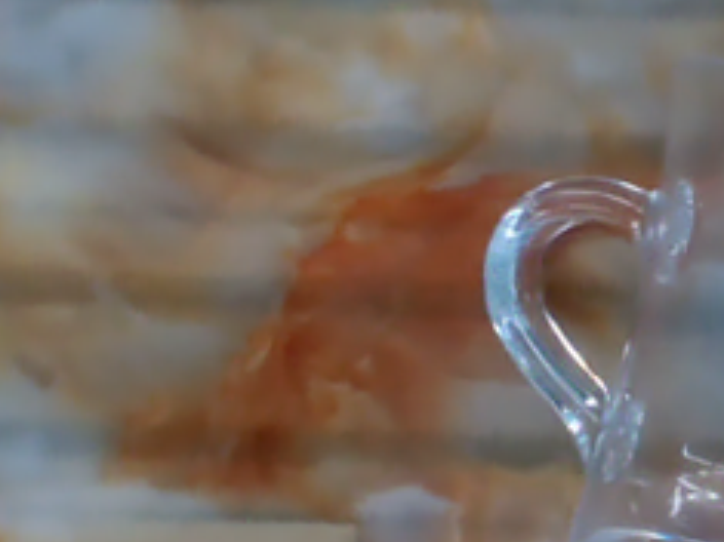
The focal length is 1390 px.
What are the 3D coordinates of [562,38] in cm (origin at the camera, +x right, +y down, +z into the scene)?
(5.2, -6.1, 36.2)

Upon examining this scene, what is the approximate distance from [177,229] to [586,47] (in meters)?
0.119

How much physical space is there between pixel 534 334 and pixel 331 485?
0.068 meters

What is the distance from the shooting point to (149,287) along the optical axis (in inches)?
15.19

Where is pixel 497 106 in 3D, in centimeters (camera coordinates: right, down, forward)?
(3.5, -4.3, 36.6)

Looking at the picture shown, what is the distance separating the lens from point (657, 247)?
358 mm

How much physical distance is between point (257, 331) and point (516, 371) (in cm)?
7.0

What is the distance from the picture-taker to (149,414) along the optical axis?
0.387 metres

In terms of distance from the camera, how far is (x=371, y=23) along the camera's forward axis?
372 millimetres

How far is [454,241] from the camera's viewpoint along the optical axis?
36.9cm

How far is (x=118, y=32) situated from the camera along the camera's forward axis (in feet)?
1.264

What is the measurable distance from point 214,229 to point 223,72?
0.042m

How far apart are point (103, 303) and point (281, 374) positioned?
2.02 inches

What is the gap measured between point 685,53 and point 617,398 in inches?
3.65

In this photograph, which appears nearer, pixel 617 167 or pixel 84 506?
pixel 617 167

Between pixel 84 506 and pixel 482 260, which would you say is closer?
pixel 482 260

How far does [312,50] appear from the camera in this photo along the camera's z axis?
1.230 feet

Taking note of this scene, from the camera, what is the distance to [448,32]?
0.368 m

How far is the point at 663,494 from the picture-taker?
0.360 meters

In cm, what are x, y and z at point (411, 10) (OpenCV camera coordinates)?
(1.3, -6.9, 36.9)
